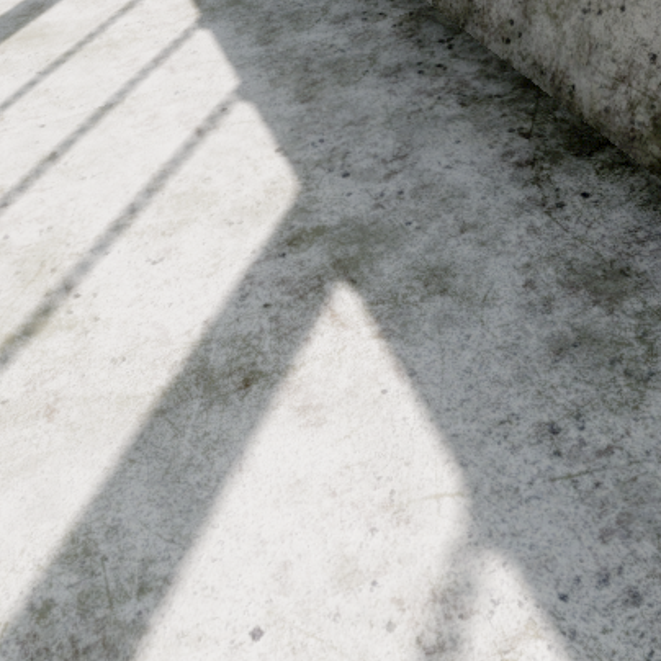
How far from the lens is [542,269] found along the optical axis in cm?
153

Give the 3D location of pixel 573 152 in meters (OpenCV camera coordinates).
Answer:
(0.77, -0.59, 1.78)

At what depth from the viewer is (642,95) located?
1.63m

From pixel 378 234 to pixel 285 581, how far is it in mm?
973

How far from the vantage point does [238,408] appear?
132cm

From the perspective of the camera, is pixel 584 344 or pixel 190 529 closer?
pixel 190 529

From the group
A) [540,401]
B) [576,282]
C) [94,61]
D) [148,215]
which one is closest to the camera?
[540,401]

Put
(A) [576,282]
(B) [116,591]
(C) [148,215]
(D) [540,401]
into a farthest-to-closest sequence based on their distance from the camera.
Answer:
(C) [148,215] → (A) [576,282] → (D) [540,401] → (B) [116,591]

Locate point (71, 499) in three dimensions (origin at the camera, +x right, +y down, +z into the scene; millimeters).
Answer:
(-612, 395, 1203)

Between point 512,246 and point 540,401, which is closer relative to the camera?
point 540,401

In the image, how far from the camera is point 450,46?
2.17 metres

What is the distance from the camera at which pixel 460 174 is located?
1747 mm

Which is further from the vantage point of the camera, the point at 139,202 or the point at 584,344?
the point at 139,202

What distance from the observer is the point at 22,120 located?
6.73 ft

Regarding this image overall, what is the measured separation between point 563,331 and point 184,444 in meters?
0.99

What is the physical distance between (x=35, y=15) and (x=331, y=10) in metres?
1.71

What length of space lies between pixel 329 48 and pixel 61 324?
5.42 ft

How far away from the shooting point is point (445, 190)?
171cm

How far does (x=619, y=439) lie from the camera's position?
127 cm

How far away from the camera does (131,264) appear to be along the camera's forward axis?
158 centimetres

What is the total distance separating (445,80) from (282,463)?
161cm

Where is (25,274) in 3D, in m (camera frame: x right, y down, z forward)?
(-1.00, -0.18, 1.58)

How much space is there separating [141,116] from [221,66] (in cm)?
46
